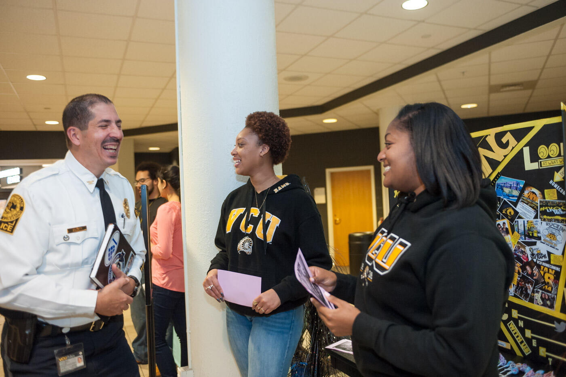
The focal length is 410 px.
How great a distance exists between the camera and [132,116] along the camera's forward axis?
25.1 feet

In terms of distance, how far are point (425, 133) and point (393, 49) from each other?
4.15 metres

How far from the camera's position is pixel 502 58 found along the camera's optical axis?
4.88 meters

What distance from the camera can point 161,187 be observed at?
318 centimetres

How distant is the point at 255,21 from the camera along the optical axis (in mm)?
2152

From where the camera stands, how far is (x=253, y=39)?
214cm

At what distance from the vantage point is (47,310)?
1253 millimetres

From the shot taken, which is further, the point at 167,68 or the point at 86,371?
the point at 167,68

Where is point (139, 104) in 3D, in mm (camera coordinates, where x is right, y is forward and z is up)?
(-2378, 6746, 1392)

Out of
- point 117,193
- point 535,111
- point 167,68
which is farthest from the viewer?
point 535,111

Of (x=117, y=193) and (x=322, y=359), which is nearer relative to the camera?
(x=117, y=193)

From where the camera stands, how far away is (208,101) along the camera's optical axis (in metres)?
2.10

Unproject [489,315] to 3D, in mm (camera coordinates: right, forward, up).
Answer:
(447, 881, -275)

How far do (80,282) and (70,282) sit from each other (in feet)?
0.10

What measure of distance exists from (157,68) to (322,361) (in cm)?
410

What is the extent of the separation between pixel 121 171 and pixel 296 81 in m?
5.18

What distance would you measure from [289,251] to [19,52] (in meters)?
4.22

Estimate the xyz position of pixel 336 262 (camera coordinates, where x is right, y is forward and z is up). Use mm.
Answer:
(359, 2748, -501)

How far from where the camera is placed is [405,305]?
100 centimetres

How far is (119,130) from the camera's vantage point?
5.22 feet

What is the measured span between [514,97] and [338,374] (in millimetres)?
6173

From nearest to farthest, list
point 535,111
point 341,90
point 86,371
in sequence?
point 86,371, point 341,90, point 535,111

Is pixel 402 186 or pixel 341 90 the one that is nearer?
pixel 402 186
